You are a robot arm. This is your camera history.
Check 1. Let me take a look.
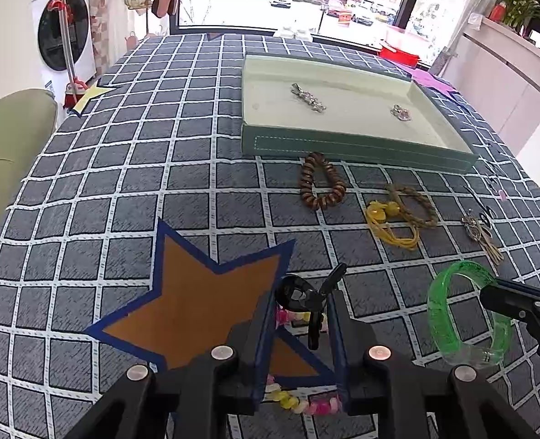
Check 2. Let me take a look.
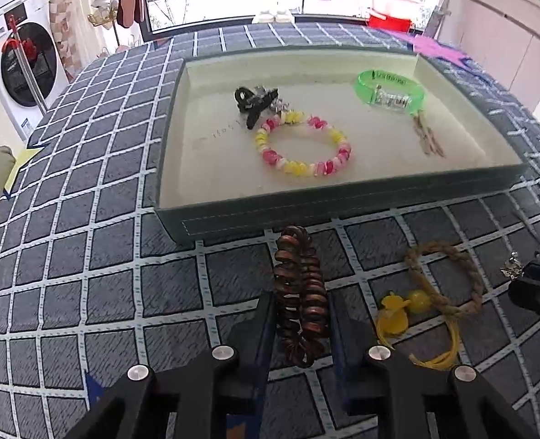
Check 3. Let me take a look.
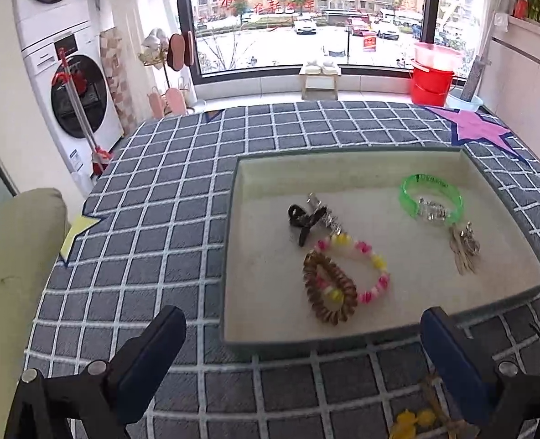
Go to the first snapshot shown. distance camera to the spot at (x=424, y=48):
153 cm.
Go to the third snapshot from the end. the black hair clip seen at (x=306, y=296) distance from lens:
12 cm.
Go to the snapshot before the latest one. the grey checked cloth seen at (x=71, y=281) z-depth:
15 cm.
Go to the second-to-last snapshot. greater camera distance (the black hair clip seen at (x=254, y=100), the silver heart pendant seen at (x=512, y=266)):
The black hair clip.
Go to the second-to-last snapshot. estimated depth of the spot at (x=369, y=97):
24 cm.
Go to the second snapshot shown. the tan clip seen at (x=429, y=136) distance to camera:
22 cm.
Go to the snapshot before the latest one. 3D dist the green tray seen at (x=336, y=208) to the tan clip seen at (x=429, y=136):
14 cm.
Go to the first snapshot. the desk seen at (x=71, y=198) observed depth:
21 cm.
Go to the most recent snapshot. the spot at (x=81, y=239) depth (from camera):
30 cm.
